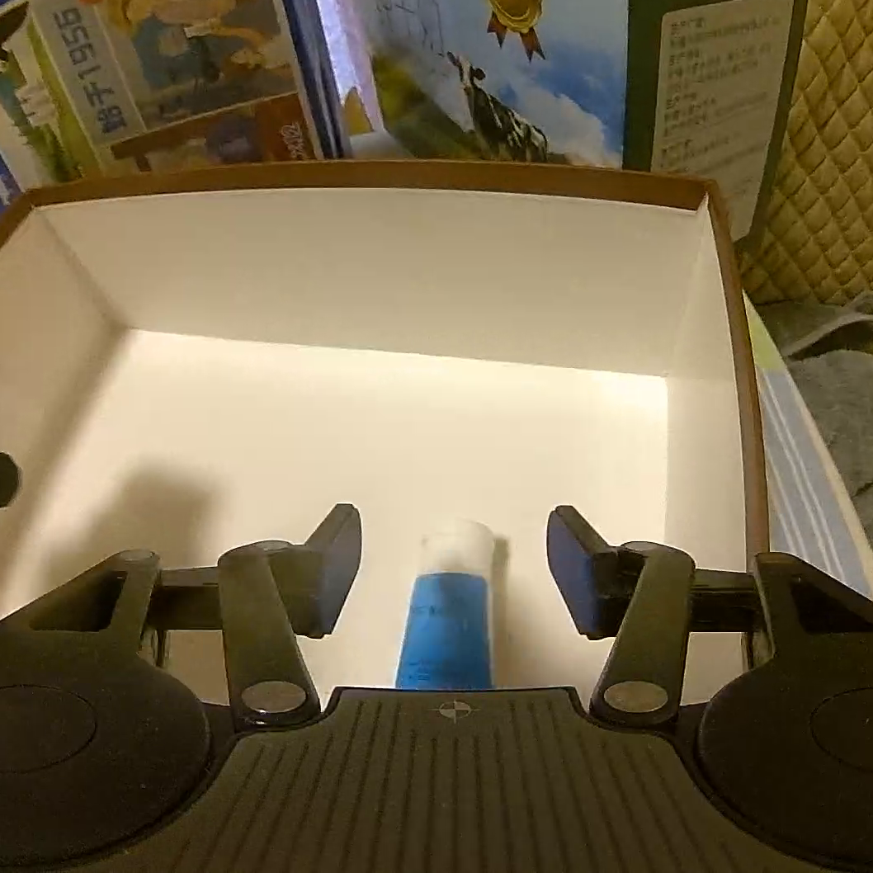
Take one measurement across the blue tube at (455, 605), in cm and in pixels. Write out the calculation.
Actual size: about 3.0 cm
Edges: (408, 605), (491, 606)
Size in the image = sqrt((491 - 408)^2 + (606 - 605)^2) = 83 px
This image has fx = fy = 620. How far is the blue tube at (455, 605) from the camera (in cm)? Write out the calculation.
Distance from the camera = focal length * actual size / size in the image = 620 * 3.0 / 83 = 22.4 cm
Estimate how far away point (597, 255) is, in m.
0.238
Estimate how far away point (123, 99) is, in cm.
26.0
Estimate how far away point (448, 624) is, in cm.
20.0
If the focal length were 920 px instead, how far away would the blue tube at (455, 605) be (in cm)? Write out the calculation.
Distance from the camera = focal length * actual size / size in the image = 920 * 3.0 / 83 = 33.3 cm
